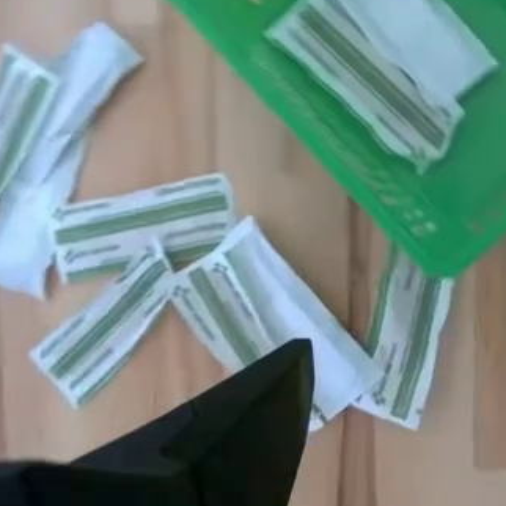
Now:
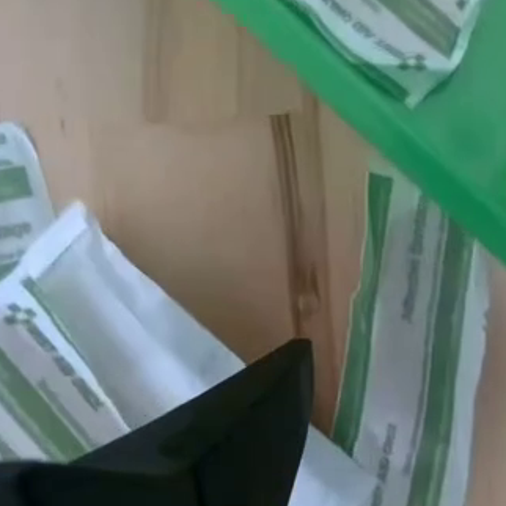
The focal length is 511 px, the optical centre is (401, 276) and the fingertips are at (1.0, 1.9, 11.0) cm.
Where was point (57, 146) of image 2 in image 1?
[241, 185]
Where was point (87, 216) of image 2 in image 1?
[253, 222]
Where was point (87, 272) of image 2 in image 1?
[251, 250]
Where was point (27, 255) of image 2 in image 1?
[225, 239]
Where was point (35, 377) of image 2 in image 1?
[225, 300]
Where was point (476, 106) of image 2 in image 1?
[459, 175]
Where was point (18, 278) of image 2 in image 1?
[220, 250]
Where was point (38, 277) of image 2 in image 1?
[229, 250]
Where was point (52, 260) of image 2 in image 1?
[236, 243]
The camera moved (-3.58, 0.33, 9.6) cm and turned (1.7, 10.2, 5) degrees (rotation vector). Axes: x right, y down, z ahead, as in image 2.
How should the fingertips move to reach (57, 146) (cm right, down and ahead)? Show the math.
Match in image 1: (241, 185)
Lens distortion: small
With the camera's turn undone = (241, 185) rotated by (-1.7, -10.2, -5) degrees = (128, 214)
Shift in x = 128 − 57 = 71 px
Pixels from centre = 128 − 401 = -273 px
Depth = (focal length × move right − pixels from centre × move ahead) / shift = (511 × (-3.58) − (-273) × 9.6) / 71 = (-1829.38 − (-2620.8)) / 71 = 791.42 / 71 = 11.1 cm
Right of the camera = (x − centre x) × depth / focal length = (57 − 401) × 11.1 / 511 = -7.5 cm
Down from the camera = (y − centre y) × depth / focal length = (146 − 276) × 11.1 / 511 = -2.8 cm
From the fingertips = (right, down, depth) − fingertips = (-7.5, -2.8, 11.1) − (1.0, 1.9, 11.0) = (-8.5, -4.7, 0.1) cm
If I closed now, would that point be between the fingertips? no
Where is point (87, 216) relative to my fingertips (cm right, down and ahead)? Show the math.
Match in image 1: (253, 222)
Lens distortion: small
With the camera's turn undone = (253, 222) rotated by (-1.7, -10.2, -5) degrees = (145, 252)
Shift in x = 145 − 87 = 58 px
Pixels from centre = 145 − 401 = -256 px
Depth = (focal length × move right − pixels from centre × move ahead) / shift = (511 × (-3.58) − (-256) × 9.6) / 58 = (-1829.38 − (-2457.6)) / 58 = 628.22 / 58 = 10.8 cm
Right of the camera = (x − centre x) × depth / focal length = (87 − 401) × 10.8 / 511 = -6.6 cm
Down from the camera = (y − centre y) × depth / focal length = (216 − 276) × 10.8 / 511 = -1.3 cm
From the fingertips = (right, down, depth) − fingertips = (-6.6, -1.3, 10.8) − (1.0, 1.9, 11.0) = (-7.6, -3.2, -0.2) cm
If I closed now, would that point be between the fingertips? no
